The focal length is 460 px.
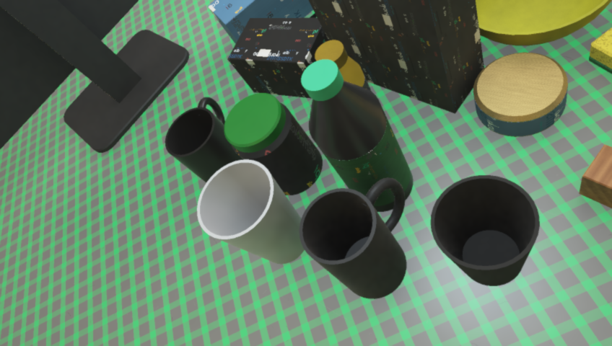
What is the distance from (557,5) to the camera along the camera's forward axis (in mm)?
512

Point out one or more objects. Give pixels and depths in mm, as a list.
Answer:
- box [277,53]: 557 mm
- cup [486,227]: 423 mm
- mug [195,134]: 591 mm
- can [520,94]: 444 mm

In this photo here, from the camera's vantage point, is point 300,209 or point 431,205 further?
point 300,209

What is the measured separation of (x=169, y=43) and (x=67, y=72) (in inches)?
6.59

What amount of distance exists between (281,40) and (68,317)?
44.5 centimetres

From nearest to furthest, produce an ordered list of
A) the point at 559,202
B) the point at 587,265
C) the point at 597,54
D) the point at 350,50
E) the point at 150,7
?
the point at 587,265, the point at 559,202, the point at 597,54, the point at 350,50, the point at 150,7

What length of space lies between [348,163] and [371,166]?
0.072 ft

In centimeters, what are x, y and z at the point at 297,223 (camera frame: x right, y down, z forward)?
(-0.9, 5.2, 47.1)

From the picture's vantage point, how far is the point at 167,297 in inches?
21.31

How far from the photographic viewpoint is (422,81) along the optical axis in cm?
48.8

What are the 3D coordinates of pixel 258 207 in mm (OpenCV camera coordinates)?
(-52, 37, 501)

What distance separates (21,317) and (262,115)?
45.7 centimetres

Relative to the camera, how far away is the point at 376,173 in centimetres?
41.7

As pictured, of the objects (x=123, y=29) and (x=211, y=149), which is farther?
(x=123, y=29)

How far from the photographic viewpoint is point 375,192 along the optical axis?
0.39 m

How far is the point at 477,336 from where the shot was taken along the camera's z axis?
392 mm

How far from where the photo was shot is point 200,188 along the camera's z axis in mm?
603

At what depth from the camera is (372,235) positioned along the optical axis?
1.164ft
